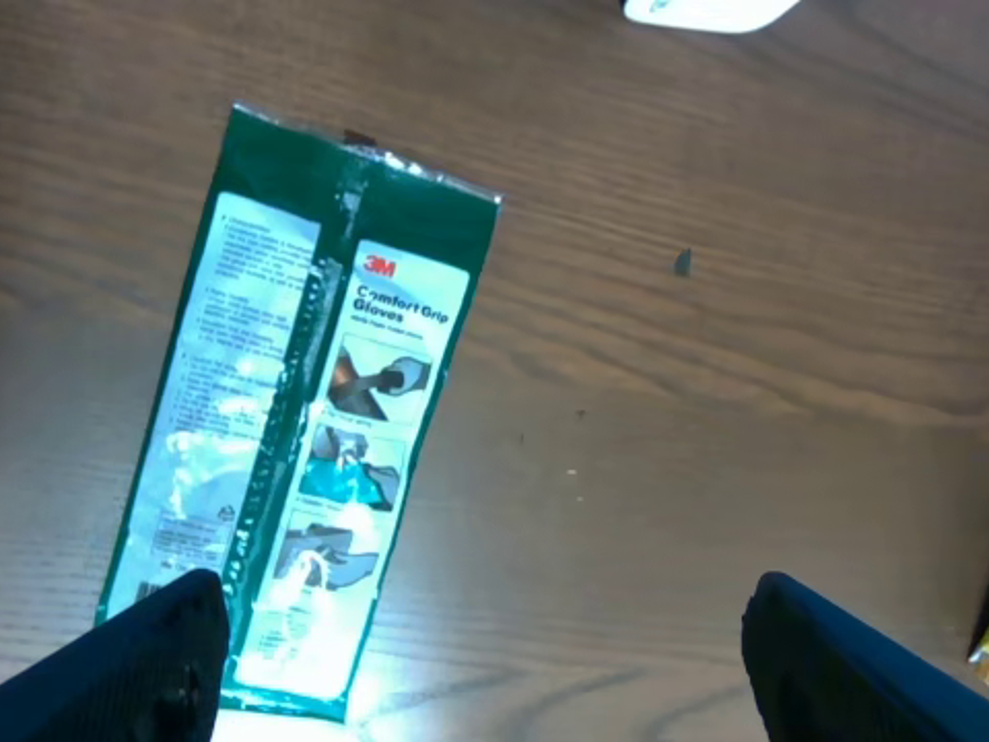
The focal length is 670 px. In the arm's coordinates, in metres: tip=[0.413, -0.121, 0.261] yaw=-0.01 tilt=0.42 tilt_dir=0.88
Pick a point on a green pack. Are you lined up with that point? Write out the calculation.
Green pack: pixel (312, 413)
Where the gripper would land: (340, 374)
Error right in the image ~ -0.014 m
Error up in the image ~ -0.019 m
Image right, in the arm's axes = (cos(yaw), sin(yaw)) = (cos(-0.01), sin(-0.01)) = (1.000, -0.010)
Image up, in the arm's axes = (-sin(yaw), cos(yaw)) = (0.010, 1.000)
Move = error right * image right + error up * image up = -0.014 * (1.000, -0.010) + (-0.019) * (0.010, 1.000) = (-0.014, -0.019) m
New position = tip + move = (0.413, -0.121) + (-0.014, -0.019) = (0.399, -0.140) m
Length of the move = sqrt((-0.014)**2 + (-0.019)**2) = 0.024 m
Lined up (within 0.02 m)? 0.024 >= 0.02, so no
